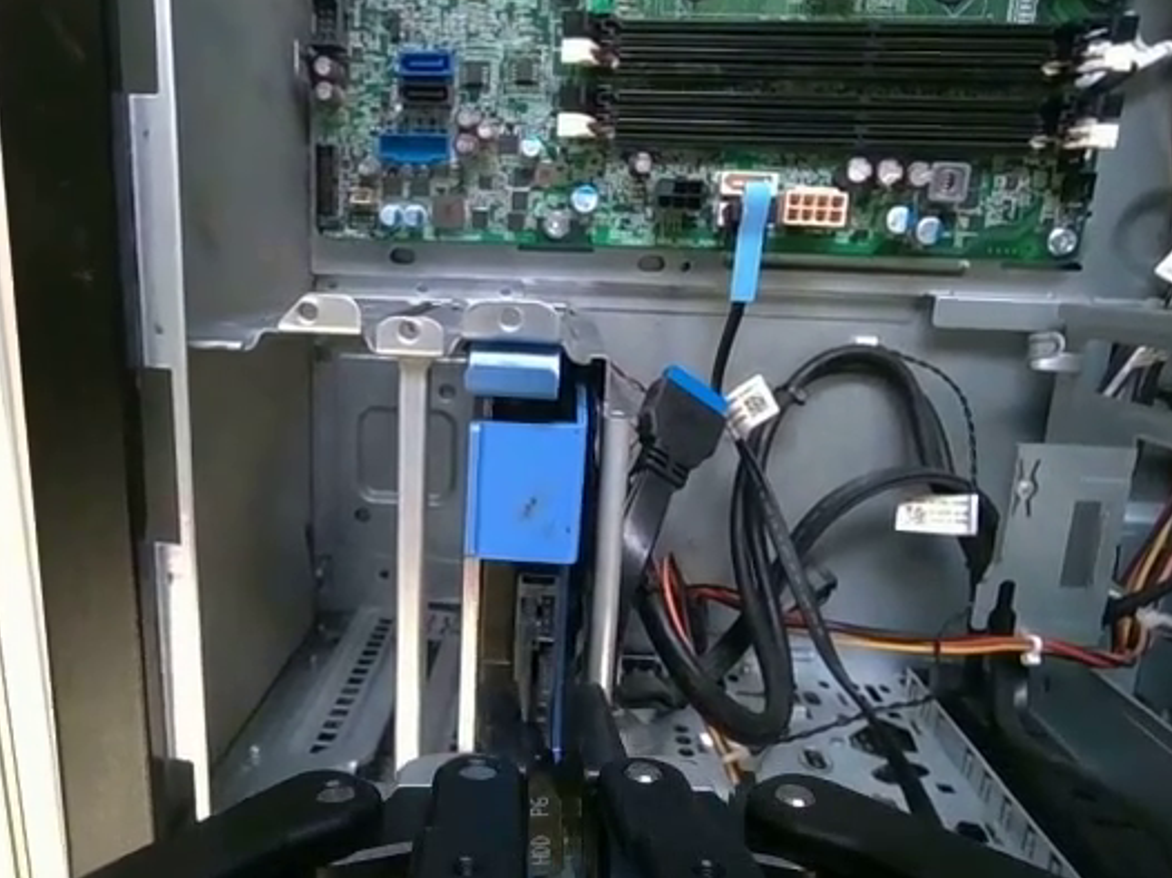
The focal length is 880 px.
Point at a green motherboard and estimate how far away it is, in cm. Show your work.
Position in the image: (529, 85)
Edge pixels: (310, 87), (1110, 95)
Apparent size = √((1110 - 310)² + (95 - 87)²) = 800 px
Real size ≈ 23.7 cm
Depth = focal length × real size / apparent size = 880 × 23.7 / 800 = 26.1 cm
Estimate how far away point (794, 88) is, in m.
0.268
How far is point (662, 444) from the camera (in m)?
0.241
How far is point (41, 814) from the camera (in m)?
0.386
